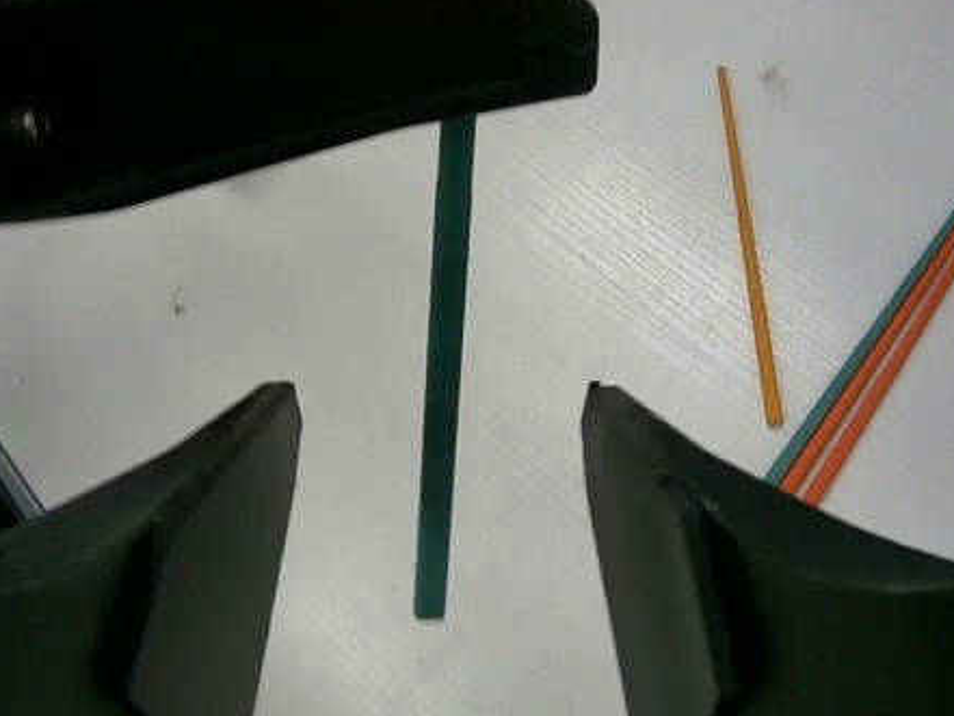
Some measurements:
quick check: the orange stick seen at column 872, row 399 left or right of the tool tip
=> Right
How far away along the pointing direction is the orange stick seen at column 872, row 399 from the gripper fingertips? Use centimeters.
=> Approximately 12.0 cm
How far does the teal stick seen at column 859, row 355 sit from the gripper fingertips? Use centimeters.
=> Approximately 29.0 cm
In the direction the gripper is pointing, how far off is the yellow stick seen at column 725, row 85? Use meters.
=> Approximately 0.283 m
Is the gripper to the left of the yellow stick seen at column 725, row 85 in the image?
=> Yes
